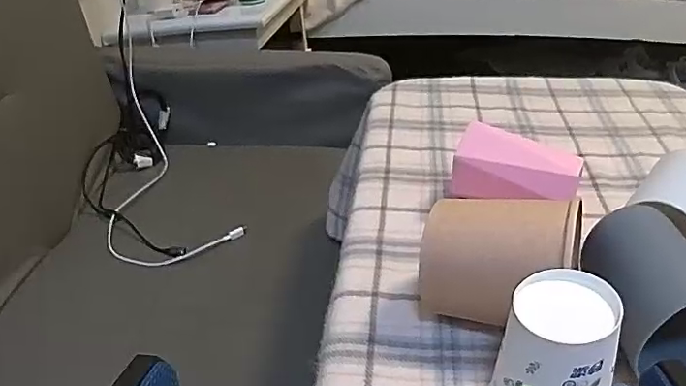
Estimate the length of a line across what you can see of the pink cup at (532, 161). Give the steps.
Physical span ≈ 10.2 cm
Opposite edges: (452, 158), (583, 164)
Apparent span = √((583 − 452)² + (164 − 158)²) = 131 px
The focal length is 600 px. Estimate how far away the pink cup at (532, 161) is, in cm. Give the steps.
Distance = focal length × physical span ÷ apparent span = 600 × 10.2 ÷ 131 = 46.7 cm
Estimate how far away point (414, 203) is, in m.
0.499
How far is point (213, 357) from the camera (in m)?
0.622
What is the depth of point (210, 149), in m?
1.021
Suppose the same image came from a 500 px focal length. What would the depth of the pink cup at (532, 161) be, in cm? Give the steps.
Distance = focal length × physical span ÷ apparent span = 500 × 10.2 ÷ 131 = 38.9 cm
